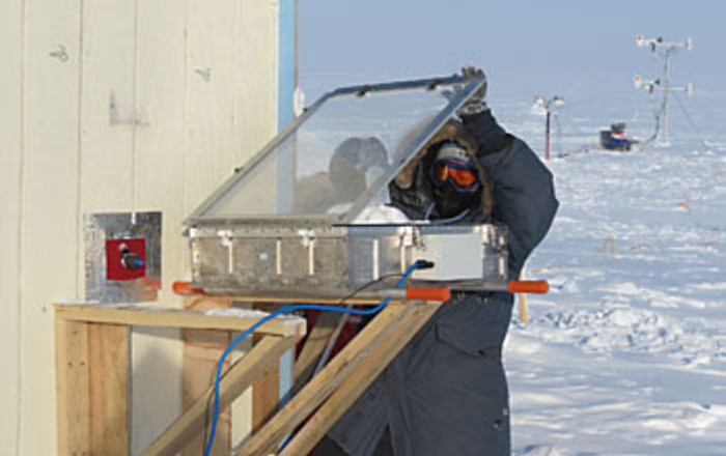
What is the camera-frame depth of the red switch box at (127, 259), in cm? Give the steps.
Edge pixels: (125, 238), (125, 281)
Real size across the view ≈ 11.7 cm
Size in pixels = 281 - 238 = 43 px
Focal length ≈ 1240 px
Distance = focal length × real size / size in pixels = 1240 × 11.7 / 43 = 337.4 cm
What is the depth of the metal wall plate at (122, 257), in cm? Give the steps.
Edge pixels: (122, 212), (122, 303)
Real size across the view ≈ 24.8 cm
Size in pixels = 303 - 212 = 91 px
Distance = focal length × real size / size in pixels = 1240 × 24.8 / 91 = 337.9 cm
